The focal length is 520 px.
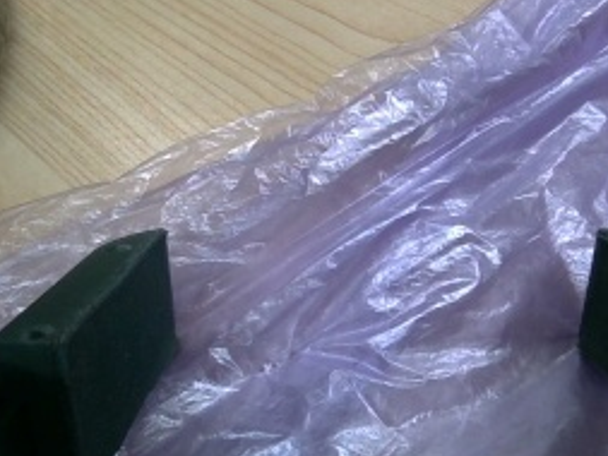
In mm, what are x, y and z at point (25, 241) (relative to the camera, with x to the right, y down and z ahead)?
(-61, 3, 117)

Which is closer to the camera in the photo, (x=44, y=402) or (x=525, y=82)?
(x=44, y=402)

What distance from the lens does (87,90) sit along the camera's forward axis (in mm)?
138

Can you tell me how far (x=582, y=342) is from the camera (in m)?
0.092

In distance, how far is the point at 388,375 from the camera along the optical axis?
96 mm

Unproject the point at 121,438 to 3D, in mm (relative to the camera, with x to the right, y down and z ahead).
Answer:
(-25, 29, 74)

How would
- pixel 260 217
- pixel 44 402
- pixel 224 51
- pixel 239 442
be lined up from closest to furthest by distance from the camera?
1. pixel 44 402
2. pixel 239 442
3. pixel 260 217
4. pixel 224 51

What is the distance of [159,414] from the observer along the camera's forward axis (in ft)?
0.280

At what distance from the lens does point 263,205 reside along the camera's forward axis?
0.384 feet

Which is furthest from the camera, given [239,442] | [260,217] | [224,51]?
[224,51]

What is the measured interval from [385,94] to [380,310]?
0.185 feet

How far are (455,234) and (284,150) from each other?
4.4cm

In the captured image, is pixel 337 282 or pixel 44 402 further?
pixel 337 282

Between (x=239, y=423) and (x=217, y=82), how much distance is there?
84 millimetres

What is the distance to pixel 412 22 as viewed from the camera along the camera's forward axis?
0.468 ft

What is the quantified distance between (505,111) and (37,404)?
112 mm

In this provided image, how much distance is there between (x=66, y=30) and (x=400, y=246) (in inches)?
4.42

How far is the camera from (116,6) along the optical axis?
15.3 cm

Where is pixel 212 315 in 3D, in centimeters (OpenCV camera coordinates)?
(-1.7, 1.6, 9.8)

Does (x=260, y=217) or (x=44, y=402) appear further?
(x=260, y=217)

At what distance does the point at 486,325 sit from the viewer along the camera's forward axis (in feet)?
0.329

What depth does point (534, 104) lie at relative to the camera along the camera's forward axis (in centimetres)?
12.5
